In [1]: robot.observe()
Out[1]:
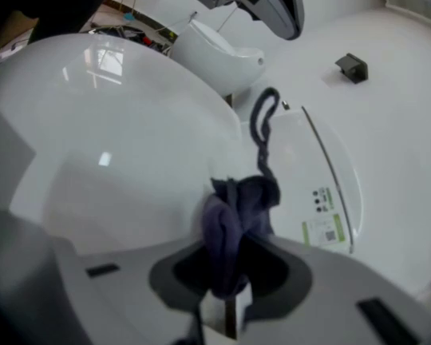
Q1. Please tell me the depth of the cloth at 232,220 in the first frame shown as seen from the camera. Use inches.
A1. 3.6 inches.

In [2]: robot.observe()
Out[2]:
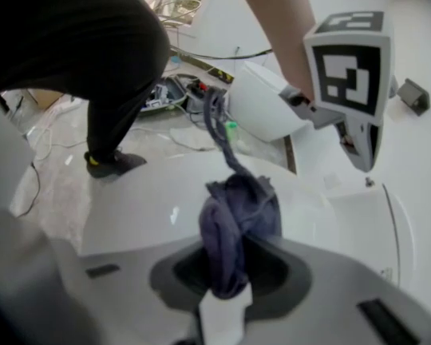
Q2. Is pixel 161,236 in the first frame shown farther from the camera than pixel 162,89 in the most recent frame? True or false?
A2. False.

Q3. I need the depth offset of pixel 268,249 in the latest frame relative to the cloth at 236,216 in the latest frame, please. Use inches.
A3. -1.2 inches.

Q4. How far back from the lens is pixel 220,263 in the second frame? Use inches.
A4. 3.2 inches.

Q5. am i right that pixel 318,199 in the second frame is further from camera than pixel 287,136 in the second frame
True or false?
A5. False.

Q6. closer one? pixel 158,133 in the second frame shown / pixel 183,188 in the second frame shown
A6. Pixel 183,188 in the second frame shown.

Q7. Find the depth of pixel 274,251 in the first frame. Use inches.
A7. 2.4 inches.

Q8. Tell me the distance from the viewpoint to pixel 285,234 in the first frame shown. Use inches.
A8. 7.7 inches.

